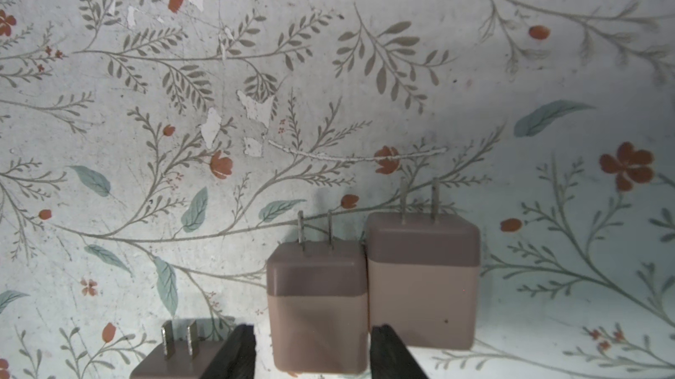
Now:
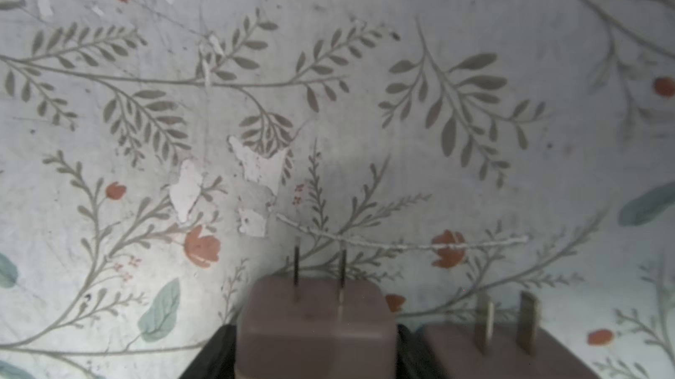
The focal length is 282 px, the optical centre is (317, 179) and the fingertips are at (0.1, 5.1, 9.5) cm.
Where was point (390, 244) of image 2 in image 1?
[346, 158]
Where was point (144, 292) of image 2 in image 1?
[185, 198]
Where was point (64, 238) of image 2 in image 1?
[138, 163]
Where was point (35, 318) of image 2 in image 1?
[119, 216]
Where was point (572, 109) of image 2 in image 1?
[469, 54]
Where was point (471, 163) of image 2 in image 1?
[398, 97]
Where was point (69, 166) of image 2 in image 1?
[142, 116]
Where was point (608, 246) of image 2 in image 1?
[508, 152]
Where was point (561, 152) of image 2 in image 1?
[464, 85]
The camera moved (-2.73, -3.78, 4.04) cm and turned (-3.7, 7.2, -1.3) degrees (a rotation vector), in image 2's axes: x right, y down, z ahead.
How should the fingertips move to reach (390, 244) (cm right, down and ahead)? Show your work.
Match in image 1: (346, 158)
Lens distortion: small
Corrected for the turn = (346, 158) rotated by (3.7, -7.2, 1.3) degrees = (311, 140)
Shift in y = 140 - 244 = -104 px
Pixels from centre = 140 - 179 = -39 px
Depth = (focal length * move down - pixels from centre * move ahead) / shift = (282 * (-3.78) - (-39) * 4.04) / (-104) = (-1065.96 - (-157.56)) / (-104) = -908.4 / (-104) = 8.7 cm
Right of the camera = (x - centre x) * depth / focal length = (390 - 317) * 8.7 / 282 = 2.3 cm
Down from the camera = (y - centre y) * depth / focal length = (244 - 179) * 8.7 / 282 = 2.0 cm
From the fingertips = (right, down, depth) - fingertips = (2.3, 2.0, 8.7) - (0.1, 5.1, 9.5) = (2.2, -3.1, -0.8) cm
Between the fingers? no
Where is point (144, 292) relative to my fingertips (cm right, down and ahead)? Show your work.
Match in image 1: (185, 198)
Lens distortion: small
Corrected for the turn = (185, 198) rotated by (3.7, -7.2, 1.3) degrees = (139, 177)
Shift in y = 177 - 292 = -115 px
Pixels from centre = 177 - 179 = -2 px
Depth = (focal length * move down - pixels from centre * move ahead) / shift = (282 * (-3.78) - (-2) * 4.04) / (-115) = (-1065.96 - (-8.08)) / (-115) = -1057.88 / (-115) = 9.2 cm
Right of the camera ≈ -5.6 cm
Down from the camera ≈ 3.5 cm
From the fingertips = (right, down, depth) - fingertips = (-5.6, 3.5, 9.2) - (0.1, 5.1, 9.5) = (-5.7, -1.6, -0.3) cm
Between the fingers? no
